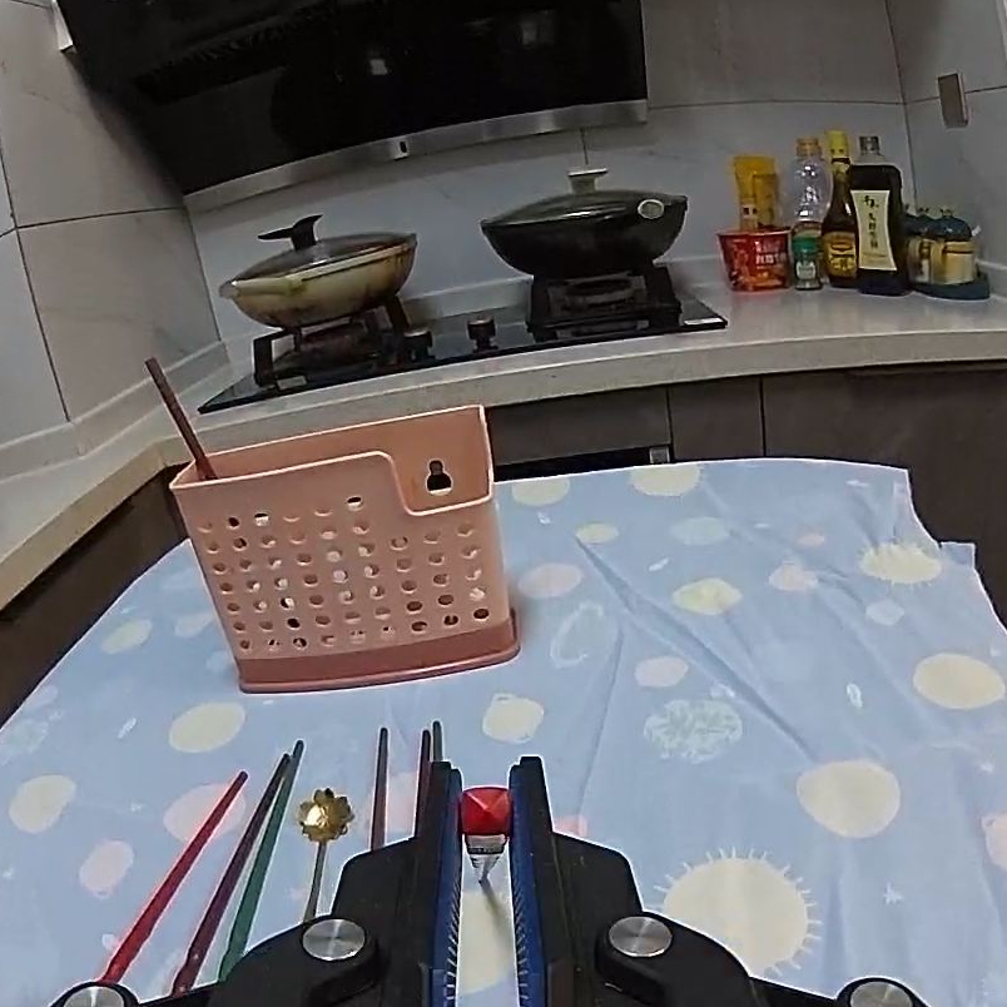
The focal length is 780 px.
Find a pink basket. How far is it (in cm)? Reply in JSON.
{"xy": [347, 554], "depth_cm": 43.8}
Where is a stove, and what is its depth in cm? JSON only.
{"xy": [361, 345], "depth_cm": 118.3}
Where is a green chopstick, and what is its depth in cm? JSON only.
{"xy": [243, 922], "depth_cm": 31.6}
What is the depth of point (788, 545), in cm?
54.0
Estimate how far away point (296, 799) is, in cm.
39.0
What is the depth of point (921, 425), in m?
0.893
